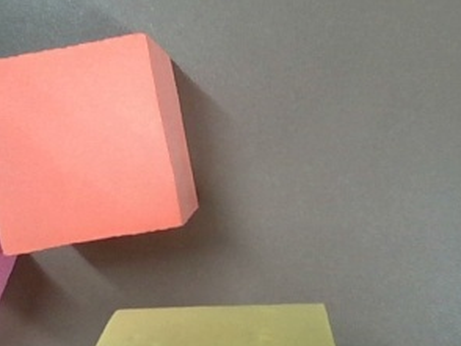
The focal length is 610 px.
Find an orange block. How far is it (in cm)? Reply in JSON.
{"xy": [80, 136], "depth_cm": 19.1}
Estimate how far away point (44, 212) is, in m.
0.194
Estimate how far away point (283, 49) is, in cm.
24.7
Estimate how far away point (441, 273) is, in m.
0.255
